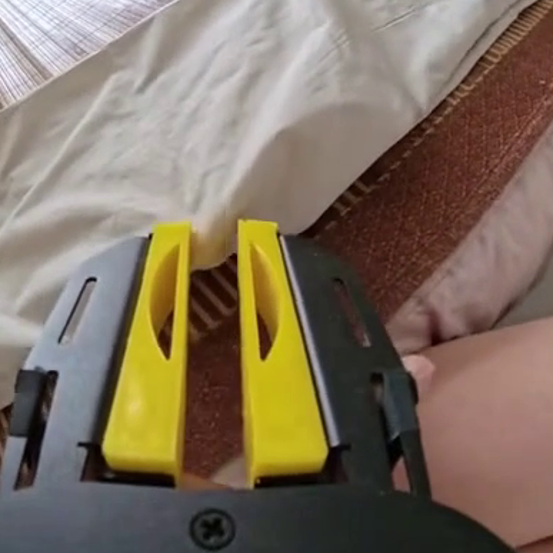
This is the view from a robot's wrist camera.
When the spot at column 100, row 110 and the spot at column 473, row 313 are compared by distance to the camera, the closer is the spot at column 473, row 313.
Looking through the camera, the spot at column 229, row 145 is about 12.6 in away.
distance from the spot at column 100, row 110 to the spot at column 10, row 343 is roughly 10.6 in
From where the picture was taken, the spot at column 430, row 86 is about 12.8 in away.
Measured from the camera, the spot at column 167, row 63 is 15.5 in away.
